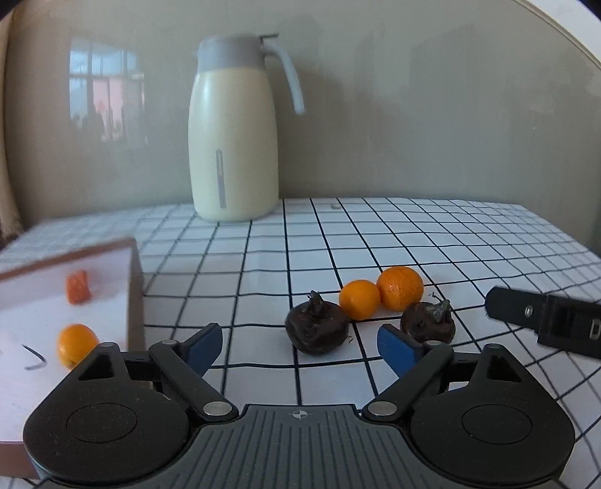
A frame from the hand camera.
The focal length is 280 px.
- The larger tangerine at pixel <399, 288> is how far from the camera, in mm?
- That's 209 millimeters.
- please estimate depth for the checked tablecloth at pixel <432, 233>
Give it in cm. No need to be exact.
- Around 36 centimeters.
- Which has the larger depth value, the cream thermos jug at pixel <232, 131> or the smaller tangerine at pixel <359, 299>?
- Probably the cream thermos jug.
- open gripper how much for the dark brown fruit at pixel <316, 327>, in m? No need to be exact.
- Just about 0.04 meters.
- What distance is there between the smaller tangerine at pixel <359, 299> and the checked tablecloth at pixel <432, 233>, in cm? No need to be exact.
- Estimated: 22 centimeters.
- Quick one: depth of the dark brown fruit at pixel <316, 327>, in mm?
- I'd say 180 millimeters.
